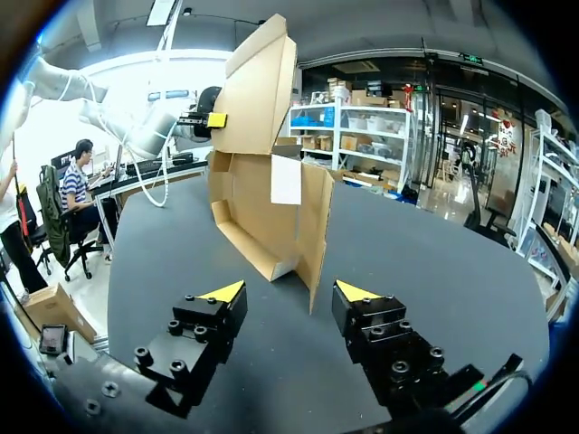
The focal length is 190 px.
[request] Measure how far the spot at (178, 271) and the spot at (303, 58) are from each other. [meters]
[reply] It's about 4.388m.
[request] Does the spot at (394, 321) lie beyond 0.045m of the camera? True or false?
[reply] True.
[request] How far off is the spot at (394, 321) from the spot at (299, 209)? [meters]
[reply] It comes to 0.157m.
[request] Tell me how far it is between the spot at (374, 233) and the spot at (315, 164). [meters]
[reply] I'd say 3.150m.
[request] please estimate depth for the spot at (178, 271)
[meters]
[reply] Depth: 0.225m.
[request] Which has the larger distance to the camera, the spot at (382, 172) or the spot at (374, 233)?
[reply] I'd go with the spot at (382, 172).
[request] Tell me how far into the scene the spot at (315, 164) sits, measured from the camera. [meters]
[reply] That's 3.316m.
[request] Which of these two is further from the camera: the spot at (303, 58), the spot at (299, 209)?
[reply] The farther one is the spot at (303, 58).
